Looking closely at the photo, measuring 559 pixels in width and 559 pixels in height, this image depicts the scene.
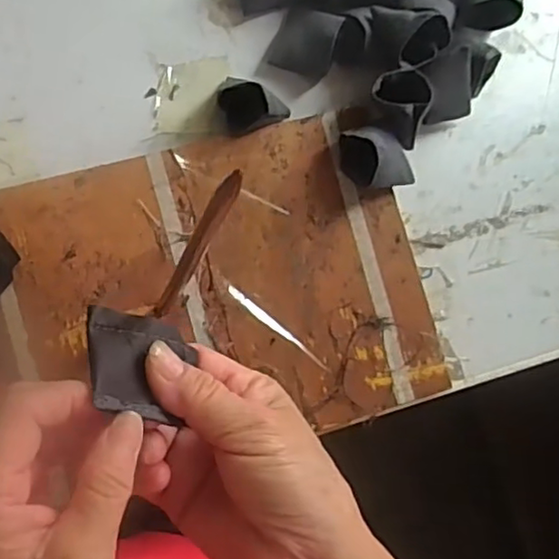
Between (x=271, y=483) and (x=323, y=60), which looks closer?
(x=271, y=483)

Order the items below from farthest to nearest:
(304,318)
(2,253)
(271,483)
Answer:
1. (304,318)
2. (2,253)
3. (271,483)

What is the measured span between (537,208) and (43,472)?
33.8 cm

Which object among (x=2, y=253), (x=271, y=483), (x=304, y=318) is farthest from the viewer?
(x=304, y=318)

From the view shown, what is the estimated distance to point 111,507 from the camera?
0.21 m

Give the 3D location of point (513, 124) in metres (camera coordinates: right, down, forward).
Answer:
(0.143, -0.098, 0.437)

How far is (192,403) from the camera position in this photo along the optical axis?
24.1 centimetres

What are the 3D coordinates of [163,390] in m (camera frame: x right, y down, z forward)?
(-0.046, 0.044, 0.241)

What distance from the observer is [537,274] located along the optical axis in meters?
0.42

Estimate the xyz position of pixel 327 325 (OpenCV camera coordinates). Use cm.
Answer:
(2.5, 2.7, 37.2)

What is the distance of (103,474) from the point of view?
0.705ft

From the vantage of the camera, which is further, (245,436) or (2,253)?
(2,253)

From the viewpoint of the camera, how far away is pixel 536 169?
435 mm

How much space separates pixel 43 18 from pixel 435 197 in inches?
10.32

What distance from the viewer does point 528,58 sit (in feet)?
1.47

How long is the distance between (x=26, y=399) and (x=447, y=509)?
1014 millimetres

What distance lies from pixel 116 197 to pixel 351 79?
163 mm

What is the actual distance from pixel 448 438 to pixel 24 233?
2.956 ft

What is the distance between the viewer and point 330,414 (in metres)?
0.36

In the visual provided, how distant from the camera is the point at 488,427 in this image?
1.03 m

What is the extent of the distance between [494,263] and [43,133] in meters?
0.29

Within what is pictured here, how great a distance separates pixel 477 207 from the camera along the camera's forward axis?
16.56 inches

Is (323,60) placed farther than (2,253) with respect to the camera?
Yes
